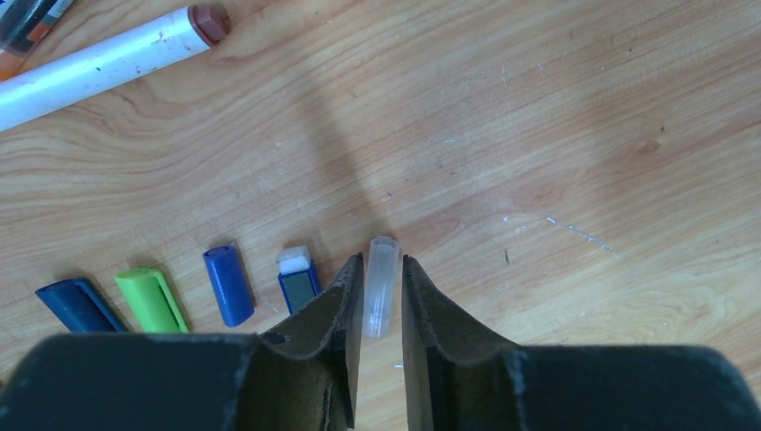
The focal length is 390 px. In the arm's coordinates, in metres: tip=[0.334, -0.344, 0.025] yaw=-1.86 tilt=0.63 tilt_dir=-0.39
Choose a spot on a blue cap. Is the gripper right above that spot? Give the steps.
Blue cap: at (70, 296)
Spot straight below the gripper: (383, 260)
Error right in the picture ~ -0.119 m
Error up in the picture ~ -0.011 m
Picture right, in the arm's axes = (cos(yaw), sin(yaw)) = (cos(-1.86), sin(-1.86)) = (-0.285, -0.958)
Picture up, in the arm's axes = (-sin(yaw), cos(yaw)) = (0.958, -0.285)
Move = error right * picture right + error up * picture up = -0.119 * (-0.285, -0.958) + (-0.011) * (0.958, -0.285) = (0.023, 0.117) m
New position = tip + move = (0.334, -0.344) + (0.023, 0.117) = (0.357, -0.227) m
Distance to move = sqrt(0.023**2 + 0.117**2) = 0.119 m
Lined up (within 0.02 m)? 0.119 >= 0.02, so no
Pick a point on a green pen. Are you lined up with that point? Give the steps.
Green pen: at (141, 282)
Spot straight below the gripper: (383, 260)
Error right in the picture ~ -0.091 m
Error up in the picture ~ -0.005 m
Picture right, in the arm's axes = (cos(yaw), sin(yaw)) = (cos(-1.86), sin(-1.86)) = (-0.285, -0.958)
Picture up, in the arm's axes = (-sin(yaw), cos(yaw)) = (0.958, -0.285)
Move = error right * picture right + error up * picture up = -0.091 * (-0.285, -0.958) + (-0.005) * (0.958, -0.285) = (0.021, 0.089) m
New position = tip + move = (0.334, -0.344) + (0.021, 0.089) = (0.355, -0.255) m
Distance to move = sqrt(0.021**2 + 0.089**2) = 0.091 m
Lined up (within 0.02 m)? 0.091 >= 0.02, so no
